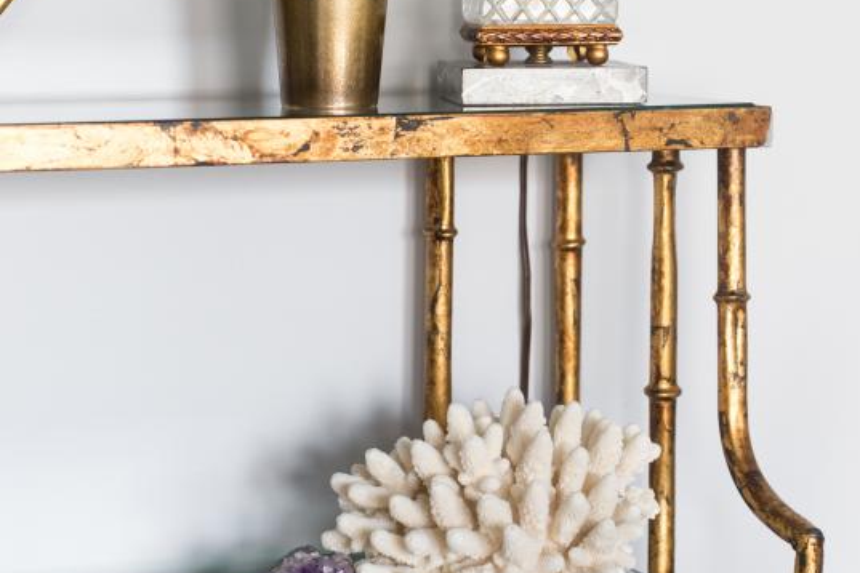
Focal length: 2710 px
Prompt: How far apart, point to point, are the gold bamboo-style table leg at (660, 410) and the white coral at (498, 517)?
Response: roughly 0.21 meters

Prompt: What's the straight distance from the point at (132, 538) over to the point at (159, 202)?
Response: roughly 0.23 meters

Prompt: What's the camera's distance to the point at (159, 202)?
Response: roughly 1.86 meters

